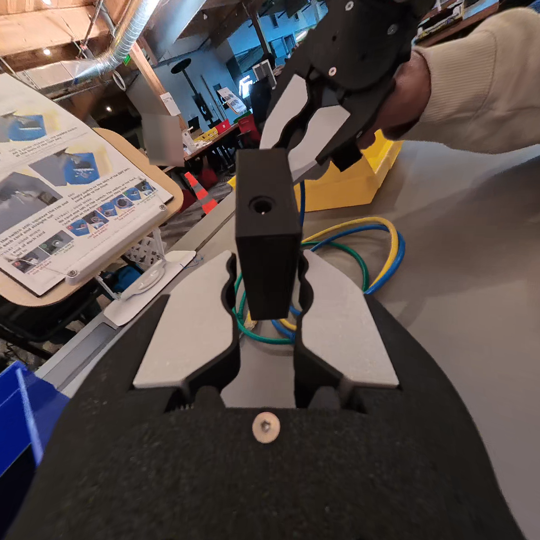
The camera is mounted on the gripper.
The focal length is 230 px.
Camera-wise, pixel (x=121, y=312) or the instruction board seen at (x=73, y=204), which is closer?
the instruction board seen at (x=73, y=204)

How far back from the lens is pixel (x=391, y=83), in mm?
about 163 millimeters

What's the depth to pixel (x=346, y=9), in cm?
about 16.8 centimeters

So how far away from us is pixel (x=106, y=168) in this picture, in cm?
about 45.1 centimeters

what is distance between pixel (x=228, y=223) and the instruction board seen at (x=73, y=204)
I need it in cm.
about 31.7 centimeters

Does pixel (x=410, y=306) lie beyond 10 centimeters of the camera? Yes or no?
yes

